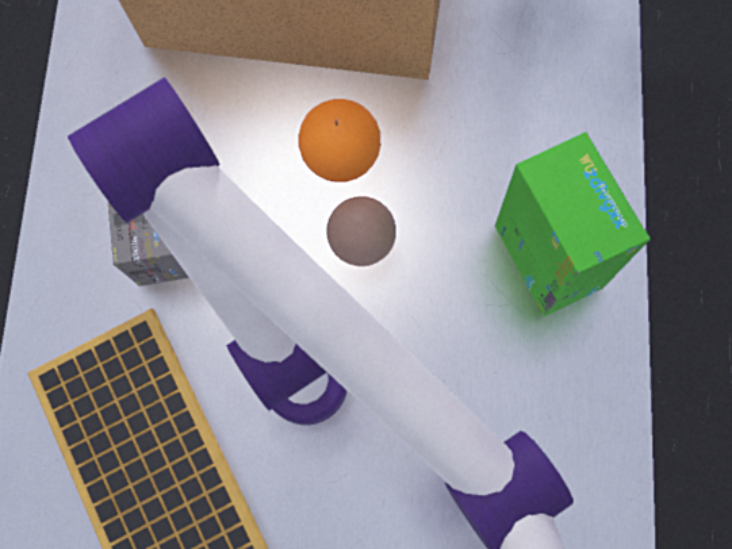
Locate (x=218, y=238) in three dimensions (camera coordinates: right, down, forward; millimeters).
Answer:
(-85, -21, 495)

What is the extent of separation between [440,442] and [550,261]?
22.8 cm

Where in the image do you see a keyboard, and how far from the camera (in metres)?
[153,469], 0.770 metres

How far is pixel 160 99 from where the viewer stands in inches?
18.65

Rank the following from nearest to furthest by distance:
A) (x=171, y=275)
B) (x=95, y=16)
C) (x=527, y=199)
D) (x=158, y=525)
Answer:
(x=527, y=199)
(x=158, y=525)
(x=171, y=275)
(x=95, y=16)

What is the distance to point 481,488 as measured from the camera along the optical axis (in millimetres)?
559

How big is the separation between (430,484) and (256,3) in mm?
465

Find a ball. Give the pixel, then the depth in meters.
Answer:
(360,231), 0.770 meters

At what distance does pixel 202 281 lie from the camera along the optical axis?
1.808 ft

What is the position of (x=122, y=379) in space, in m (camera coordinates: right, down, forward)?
(-0.225, 0.097, 0.792)

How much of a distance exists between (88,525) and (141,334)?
0.178m

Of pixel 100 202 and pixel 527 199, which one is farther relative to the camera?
pixel 100 202

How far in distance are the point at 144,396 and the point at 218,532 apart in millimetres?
140

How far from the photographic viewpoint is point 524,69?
0.876 meters

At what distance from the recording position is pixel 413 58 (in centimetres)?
84.0

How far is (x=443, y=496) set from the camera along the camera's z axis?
2.532ft

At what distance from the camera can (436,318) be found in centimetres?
81.4

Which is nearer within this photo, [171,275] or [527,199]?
[527,199]

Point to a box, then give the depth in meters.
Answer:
(567, 223), 0.666 meters

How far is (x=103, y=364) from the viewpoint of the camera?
2.613ft
